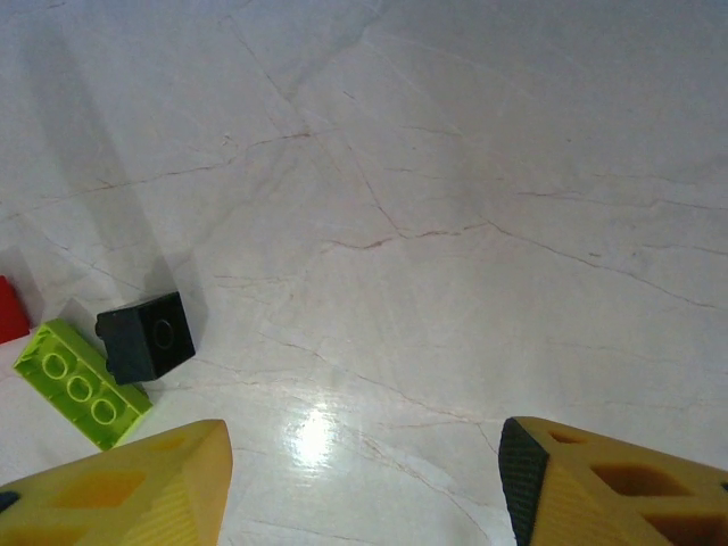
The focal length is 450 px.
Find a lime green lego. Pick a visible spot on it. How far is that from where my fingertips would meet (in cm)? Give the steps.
Where the fingertips would meet: at (365, 443), depth ≈ 9.3 cm
Lime green lego: at (64, 369), depth ≈ 21.6 cm
Forward = object depth − fingertip depth = 21.6 − 9.3 = 12.3 cm
Right of the fingertips ≈ -14.5 cm
Down from the fingertips ≈ 1.1 cm
Distance = √(forward² + right² + down²) = √(12.3² + (-14.5)² + 1.1²) = 19.0 cm
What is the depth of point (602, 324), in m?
0.178
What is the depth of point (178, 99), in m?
0.192
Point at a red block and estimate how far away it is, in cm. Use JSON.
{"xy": [18, 327], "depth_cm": 21.5}
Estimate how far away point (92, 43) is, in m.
0.194
